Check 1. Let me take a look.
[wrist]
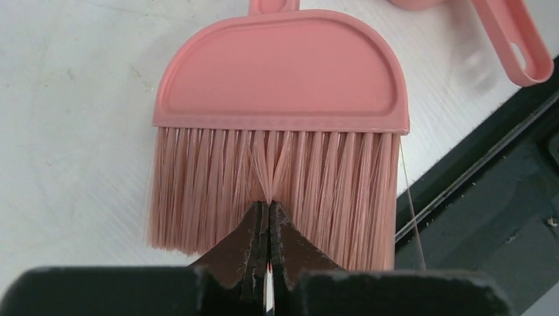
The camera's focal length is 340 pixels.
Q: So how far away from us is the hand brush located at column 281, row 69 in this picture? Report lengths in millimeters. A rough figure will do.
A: 147
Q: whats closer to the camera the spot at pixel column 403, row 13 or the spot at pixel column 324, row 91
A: spot at pixel column 324, row 91
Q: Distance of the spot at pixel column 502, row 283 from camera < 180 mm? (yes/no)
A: no
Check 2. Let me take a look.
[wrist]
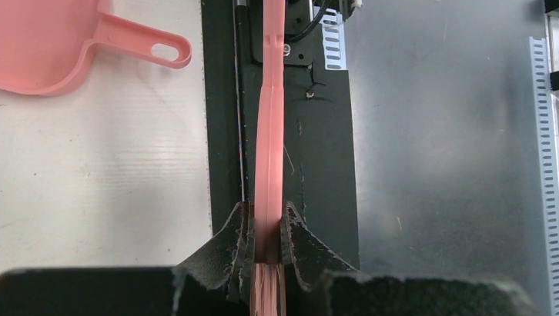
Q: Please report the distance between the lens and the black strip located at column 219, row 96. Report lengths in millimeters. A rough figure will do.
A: 347
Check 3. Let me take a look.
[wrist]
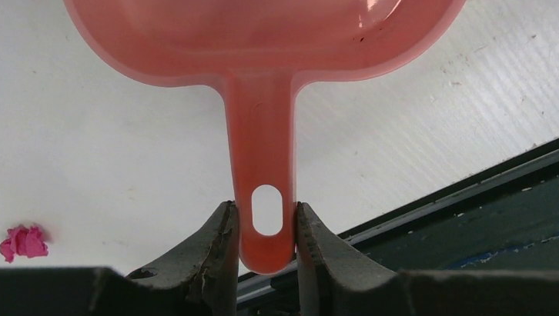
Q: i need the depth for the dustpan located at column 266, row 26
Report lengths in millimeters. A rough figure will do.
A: 147
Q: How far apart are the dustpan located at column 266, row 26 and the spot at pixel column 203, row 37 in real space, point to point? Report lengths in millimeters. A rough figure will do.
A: 28
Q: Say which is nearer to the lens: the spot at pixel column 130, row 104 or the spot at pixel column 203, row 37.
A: spot at pixel column 203, row 37
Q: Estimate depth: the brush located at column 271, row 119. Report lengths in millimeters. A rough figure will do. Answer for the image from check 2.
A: 132
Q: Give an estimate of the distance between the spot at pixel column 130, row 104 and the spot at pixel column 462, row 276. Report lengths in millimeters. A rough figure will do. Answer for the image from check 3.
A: 210
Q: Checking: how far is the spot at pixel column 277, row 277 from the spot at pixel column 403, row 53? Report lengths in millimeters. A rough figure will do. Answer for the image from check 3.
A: 295
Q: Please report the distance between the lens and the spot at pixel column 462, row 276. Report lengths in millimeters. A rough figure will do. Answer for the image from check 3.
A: 34
